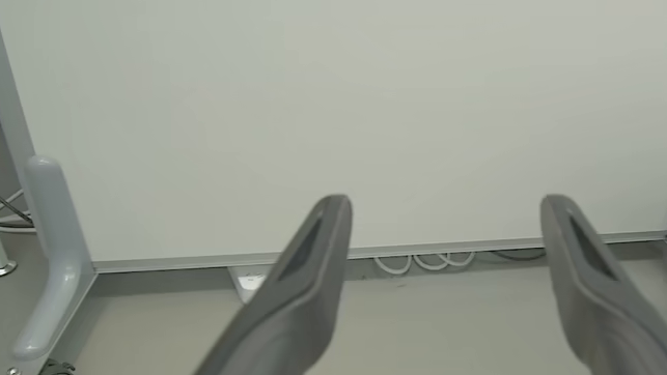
Input: Tell me if the surface at column 440, row 122 is beyond 0.4 m from the camera.
Output: yep
Input: farther from camera: the surface at column 595, row 139 than the surface at column 481, row 287?
Output: nope
Input: Give me the depth of the surface at column 396, row 253.
Output: approximately 0.793 m
Input: Tell me how far into the scene the surface at column 330, row 136 sits, measured from the camera.
Output: approximately 0.692 m
Input: Does the gap between the lens and the surface at column 90, row 355 exceed 2 m?
Output: nope
Input: Camera-to-surface at column 90, row 206 range?
Output: approximately 0.749 m
